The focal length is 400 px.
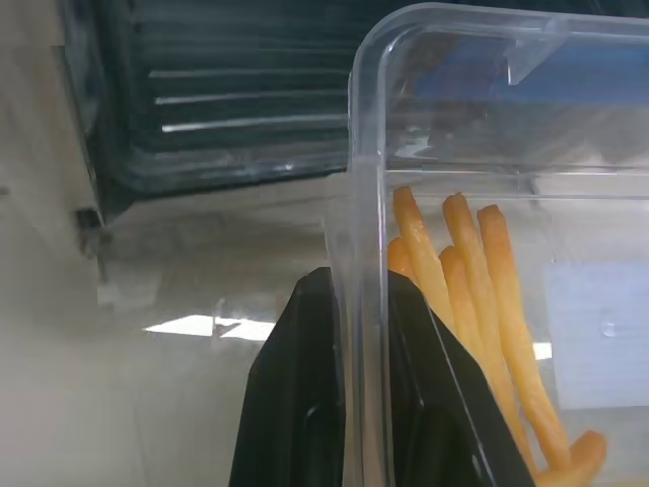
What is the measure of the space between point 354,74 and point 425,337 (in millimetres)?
56

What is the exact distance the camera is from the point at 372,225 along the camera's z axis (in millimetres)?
79

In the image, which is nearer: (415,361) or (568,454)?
(415,361)

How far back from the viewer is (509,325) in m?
0.121

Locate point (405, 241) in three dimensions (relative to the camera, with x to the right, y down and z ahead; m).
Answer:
(0.025, -0.001, 0.123)

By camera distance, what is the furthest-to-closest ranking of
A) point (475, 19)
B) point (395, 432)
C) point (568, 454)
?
point (568, 454)
point (475, 19)
point (395, 432)

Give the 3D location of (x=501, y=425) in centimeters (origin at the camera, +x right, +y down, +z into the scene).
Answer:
(2.7, 2.8, 6.0)

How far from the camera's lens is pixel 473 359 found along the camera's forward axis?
0.226 ft

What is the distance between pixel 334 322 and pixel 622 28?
0.314 feet

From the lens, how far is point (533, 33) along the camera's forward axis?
3.54 inches

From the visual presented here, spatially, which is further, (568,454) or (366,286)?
(568,454)

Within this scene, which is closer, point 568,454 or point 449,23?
point 449,23

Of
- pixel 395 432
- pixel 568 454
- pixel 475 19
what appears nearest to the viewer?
pixel 395 432

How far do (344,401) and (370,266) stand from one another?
0.087 feet

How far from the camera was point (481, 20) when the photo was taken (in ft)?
0.292

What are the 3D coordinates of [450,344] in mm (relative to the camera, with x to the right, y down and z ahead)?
(22, 18, 71)

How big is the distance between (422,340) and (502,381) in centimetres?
6.5

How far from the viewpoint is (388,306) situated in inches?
2.96

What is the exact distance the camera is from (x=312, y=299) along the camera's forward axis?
76 millimetres

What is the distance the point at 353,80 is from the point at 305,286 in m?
0.045

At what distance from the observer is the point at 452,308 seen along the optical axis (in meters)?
0.119

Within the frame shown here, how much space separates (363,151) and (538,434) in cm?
10.4

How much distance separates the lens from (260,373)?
0.067 metres
